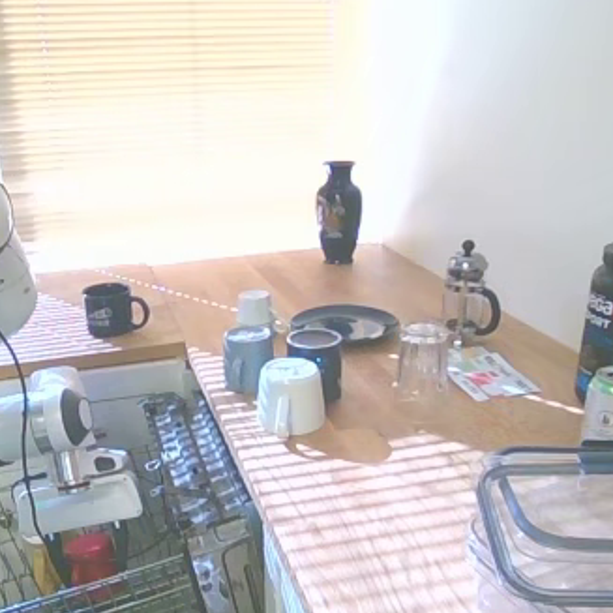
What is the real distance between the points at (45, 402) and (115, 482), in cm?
18.8
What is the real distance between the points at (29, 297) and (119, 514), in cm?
40.7
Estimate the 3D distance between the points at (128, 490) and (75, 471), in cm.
8.6
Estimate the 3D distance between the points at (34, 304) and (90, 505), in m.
0.374
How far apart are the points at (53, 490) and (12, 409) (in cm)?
17.8
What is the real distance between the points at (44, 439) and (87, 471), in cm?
11.7
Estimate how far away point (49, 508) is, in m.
1.155
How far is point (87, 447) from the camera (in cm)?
115.0
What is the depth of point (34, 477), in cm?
116.8
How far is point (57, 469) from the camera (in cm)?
112.8
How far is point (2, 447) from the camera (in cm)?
103.8
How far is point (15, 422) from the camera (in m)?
1.034
